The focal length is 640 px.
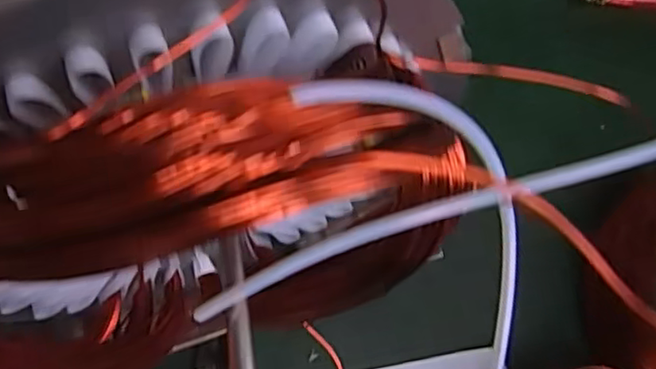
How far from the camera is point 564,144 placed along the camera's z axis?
34.1cm

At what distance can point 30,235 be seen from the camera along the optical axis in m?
0.093

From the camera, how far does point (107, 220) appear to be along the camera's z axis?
9.3cm

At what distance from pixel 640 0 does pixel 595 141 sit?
101 millimetres

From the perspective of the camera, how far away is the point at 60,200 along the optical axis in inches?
3.57

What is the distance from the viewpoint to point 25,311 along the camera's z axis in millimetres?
178

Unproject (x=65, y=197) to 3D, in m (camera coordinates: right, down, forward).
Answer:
(-0.038, 0.002, 0.091)

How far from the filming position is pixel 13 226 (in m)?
0.092

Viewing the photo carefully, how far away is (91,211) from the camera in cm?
9.2

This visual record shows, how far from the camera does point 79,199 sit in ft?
0.298

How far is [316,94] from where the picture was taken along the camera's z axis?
0.313 feet

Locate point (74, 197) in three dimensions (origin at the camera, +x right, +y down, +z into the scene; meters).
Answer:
(-0.037, 0.002, 0.091)

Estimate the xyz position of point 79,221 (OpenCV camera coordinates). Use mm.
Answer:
(-37, 6, 92)
